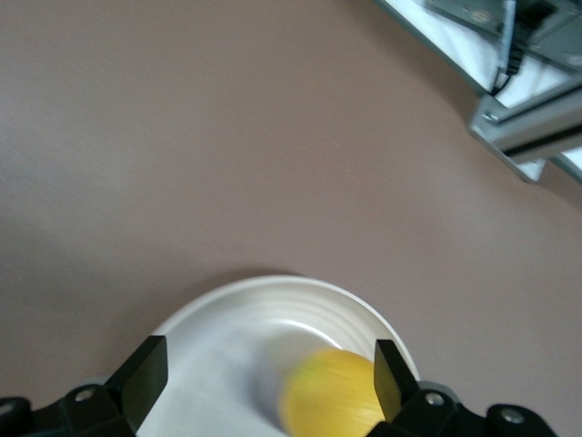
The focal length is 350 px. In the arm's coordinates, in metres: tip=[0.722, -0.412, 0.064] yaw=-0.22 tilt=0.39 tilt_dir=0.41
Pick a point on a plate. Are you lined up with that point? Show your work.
Plate: pixel (227, 323)
Where the gripper would land: (248, 335)
Gap right in the image ≈ -0.013 m
Gap up in the image ≈ 0.008 m
Image right, in the arm's axes = (cos(yaw), sin(yaw)) = (cos(-0.22), sin(-0.22)) = (0.976, -0.218)
Image up, in the arm's axes = (-sin(yaw), cos(yaw)) = (0.218, 0.976)
Move = gap right × image right + gap up × image up = -0.013 × (0.976, -0.218) + 0.008 × (0.218, 0.976) = (-0.011, 0.011) m
Target = tip + move = (0.722, -0.412) + (-0.011, 0.011) = (0.711, -0.401) m
Distance to move = √((-0.011)² + 0.011²) = 0.016 m
Lined up (within 0.02 m)? 0.016 < 0.02, so yes
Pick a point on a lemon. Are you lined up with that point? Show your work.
Lemon: pixel (332, 398)
Where the gripper would land: (248, 335)
Gap right in the image ≈ 0.033 m
Gap up in the image ≈ -0.025 m
Image right, in the arm's axes = (cos(yaw), sin(yaw)) = (cos(-0.22), sin(-0.22)) = (0.976, -0.218)
Image up, in the arm's axes = (-sin(yaw), cos(yaw)) = (0.218, 0.976)
Move = gap right × image right + gap up × image up = 0.033 × (0.976, -0.218) + (-0.025) × (0.218, 0.976) = (0.027, -0.032) m
Target = tip + move = (0.722, -0.412) + (0.027, -0.032) = (0.749, -0.444) m
Distance to move = √(0.027² + (-0.032)²) = 0.042 m
Lined up (within 0.02 m)? 0.042 ≥ 0.02, so no
